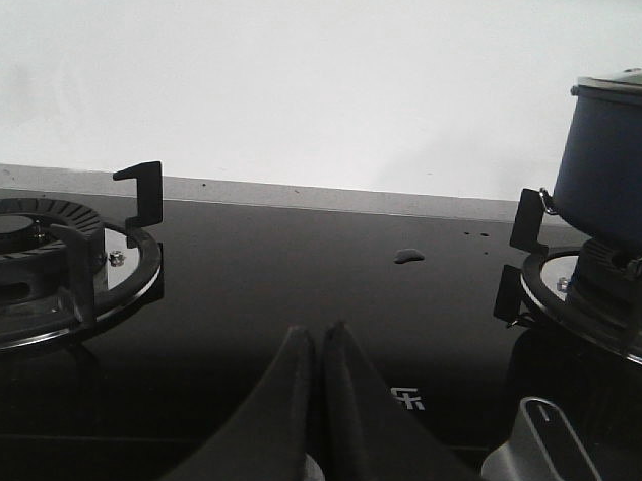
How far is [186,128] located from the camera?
53.8 centimetres

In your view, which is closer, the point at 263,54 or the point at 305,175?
the point at 263,54

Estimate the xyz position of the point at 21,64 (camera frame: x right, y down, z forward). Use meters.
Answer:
(-0.301, -0.177, 0.501)

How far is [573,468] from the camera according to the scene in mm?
164

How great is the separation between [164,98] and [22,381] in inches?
14.04

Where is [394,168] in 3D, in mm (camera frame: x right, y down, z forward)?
(85, -82, 573)

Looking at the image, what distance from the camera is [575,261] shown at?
39.6 cm

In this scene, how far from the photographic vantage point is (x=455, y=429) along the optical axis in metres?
0.231

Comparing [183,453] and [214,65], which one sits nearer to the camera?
[183,453]

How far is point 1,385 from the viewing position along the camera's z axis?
237 mm

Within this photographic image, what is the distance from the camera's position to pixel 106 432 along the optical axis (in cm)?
21.5

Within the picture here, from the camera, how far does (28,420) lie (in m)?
0.219

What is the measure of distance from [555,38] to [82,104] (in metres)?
0.502

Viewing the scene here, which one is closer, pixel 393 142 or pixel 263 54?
pixel 263 54

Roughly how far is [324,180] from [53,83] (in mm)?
299

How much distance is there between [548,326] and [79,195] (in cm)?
41.5

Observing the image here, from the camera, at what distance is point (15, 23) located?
1.596 ft

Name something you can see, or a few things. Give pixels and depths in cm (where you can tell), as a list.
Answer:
- metal-rimmed lid (613, 84): 28.0 cm
- puddle (408, 257)
- control knob (533, 443): 17.8 cm
- pot (604, 165): 29.0 cm
